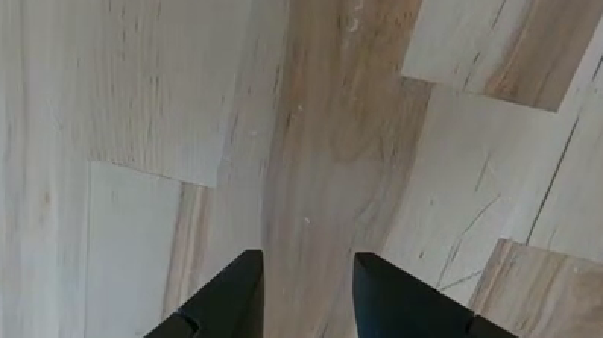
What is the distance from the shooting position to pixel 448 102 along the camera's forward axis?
14.2cm

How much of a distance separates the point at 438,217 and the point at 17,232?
0.146m

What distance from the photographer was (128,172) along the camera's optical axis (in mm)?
158

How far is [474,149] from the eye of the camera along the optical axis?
0.146 meters

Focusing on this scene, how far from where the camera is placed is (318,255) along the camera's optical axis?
16.2 centimetres

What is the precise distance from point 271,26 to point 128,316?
117mm

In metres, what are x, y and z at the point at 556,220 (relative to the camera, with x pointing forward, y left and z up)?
(0.152, -0.076, -0.016)

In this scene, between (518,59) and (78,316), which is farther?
(78,316)

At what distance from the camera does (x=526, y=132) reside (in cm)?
14.4

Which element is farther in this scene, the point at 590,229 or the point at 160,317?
the point at 160,317

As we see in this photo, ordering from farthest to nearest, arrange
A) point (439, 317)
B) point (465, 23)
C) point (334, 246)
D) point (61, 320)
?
point (61, 320) → point (334, 246) → point (465, 23) → point (439, 317)

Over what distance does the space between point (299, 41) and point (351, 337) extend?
0.102 m

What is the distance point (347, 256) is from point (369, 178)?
0.028 m

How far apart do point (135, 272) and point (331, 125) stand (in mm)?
87

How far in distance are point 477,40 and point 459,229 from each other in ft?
0.185

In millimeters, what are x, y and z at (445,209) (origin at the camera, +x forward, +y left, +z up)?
(153, -44, -13)

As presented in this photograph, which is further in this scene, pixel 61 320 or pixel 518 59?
pixel 61 320

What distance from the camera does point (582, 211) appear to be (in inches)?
5.91

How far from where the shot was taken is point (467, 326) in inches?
2.83

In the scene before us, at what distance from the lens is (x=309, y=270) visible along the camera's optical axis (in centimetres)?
16.4

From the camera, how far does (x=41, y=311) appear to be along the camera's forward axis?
0.591 feet

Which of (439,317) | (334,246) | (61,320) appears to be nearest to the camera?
(439,317)

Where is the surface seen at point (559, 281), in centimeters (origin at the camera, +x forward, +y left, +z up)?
(15.8, -8.0, -3.5)
